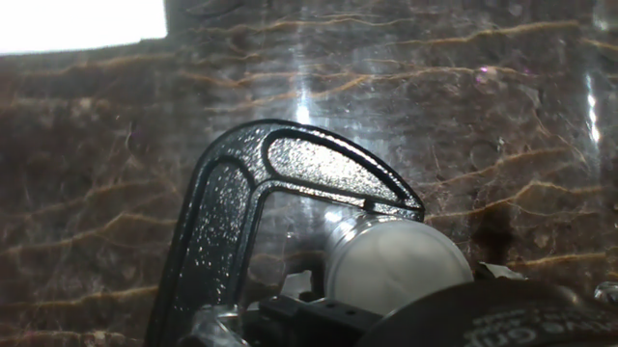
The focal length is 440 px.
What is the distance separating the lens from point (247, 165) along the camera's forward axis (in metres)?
0.260

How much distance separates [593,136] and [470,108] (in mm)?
79

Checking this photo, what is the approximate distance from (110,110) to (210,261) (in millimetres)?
115

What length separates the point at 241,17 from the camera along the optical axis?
11.01 inches

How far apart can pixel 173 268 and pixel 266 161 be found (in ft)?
0.276

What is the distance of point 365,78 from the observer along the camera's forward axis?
0.914 feet

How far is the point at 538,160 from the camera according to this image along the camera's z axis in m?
0.277

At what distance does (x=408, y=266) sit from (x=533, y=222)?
11.9 centimetres

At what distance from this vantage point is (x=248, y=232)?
10.36 inches

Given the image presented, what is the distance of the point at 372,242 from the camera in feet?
0.675

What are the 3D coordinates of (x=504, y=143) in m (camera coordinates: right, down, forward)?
(0.120, -0.021, 0.277)

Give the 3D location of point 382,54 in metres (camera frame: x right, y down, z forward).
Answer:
(0.043, -0.078, 0.279)

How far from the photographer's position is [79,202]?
27.4cm

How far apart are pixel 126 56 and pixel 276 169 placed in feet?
0.398

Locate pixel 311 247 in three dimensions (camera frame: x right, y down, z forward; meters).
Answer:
(-0.002, 0.044, 0.273)

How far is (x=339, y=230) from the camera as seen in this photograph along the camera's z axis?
0.265 m

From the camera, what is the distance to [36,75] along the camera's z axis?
0.276 metres

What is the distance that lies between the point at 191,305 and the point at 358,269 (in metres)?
0.113
